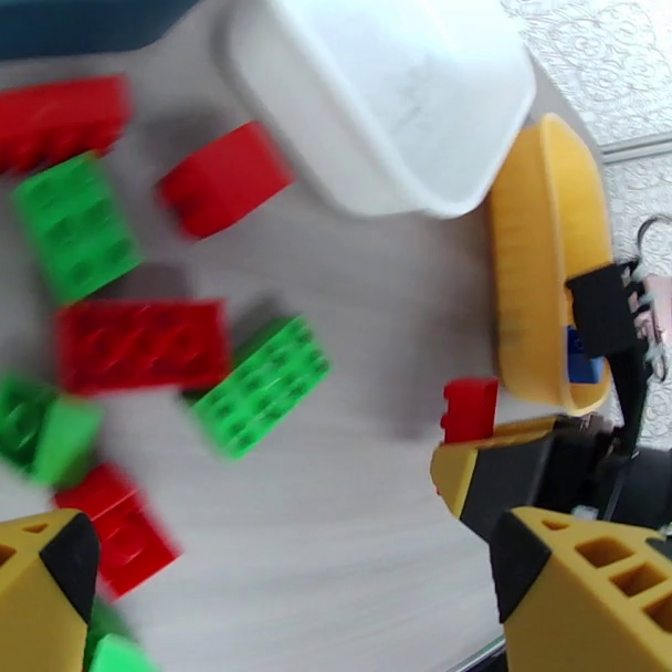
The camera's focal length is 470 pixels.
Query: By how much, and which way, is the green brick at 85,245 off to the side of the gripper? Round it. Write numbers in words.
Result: Left seven centimetres.
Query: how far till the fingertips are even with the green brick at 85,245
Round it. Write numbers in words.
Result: Nine centimetres.
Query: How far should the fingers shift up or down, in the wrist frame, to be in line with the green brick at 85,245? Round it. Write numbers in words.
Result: Up four centimetres.
